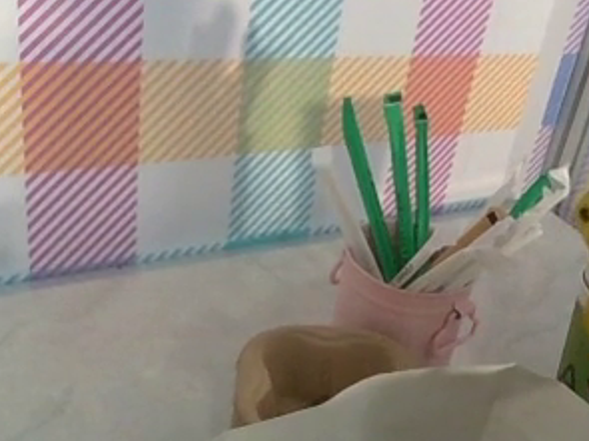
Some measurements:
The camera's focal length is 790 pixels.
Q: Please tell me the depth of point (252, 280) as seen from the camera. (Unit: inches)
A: It's roughly 26.8 inches from the lens.
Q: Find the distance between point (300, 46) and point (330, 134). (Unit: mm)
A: Looks like 96 millimeters.
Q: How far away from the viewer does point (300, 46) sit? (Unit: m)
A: The depth is 0.687 meters.
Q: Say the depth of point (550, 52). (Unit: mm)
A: It's about 845 millimeters away.
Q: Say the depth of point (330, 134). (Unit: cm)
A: Maybe 74.9 centimeters.
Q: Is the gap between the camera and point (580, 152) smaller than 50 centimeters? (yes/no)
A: no
